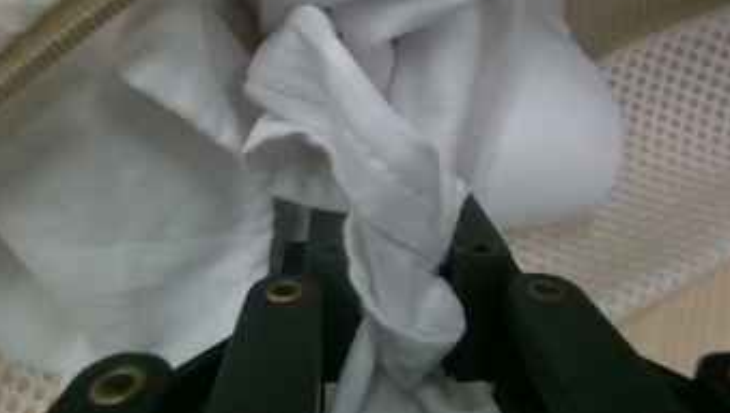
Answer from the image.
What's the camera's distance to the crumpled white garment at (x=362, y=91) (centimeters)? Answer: 7.2
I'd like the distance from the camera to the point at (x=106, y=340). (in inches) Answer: 3.7
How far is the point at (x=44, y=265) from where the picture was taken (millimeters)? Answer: 89
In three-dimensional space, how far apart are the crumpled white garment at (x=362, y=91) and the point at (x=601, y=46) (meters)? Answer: 0.119
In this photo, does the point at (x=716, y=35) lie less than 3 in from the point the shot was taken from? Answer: no
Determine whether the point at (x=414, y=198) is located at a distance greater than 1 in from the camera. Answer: yes
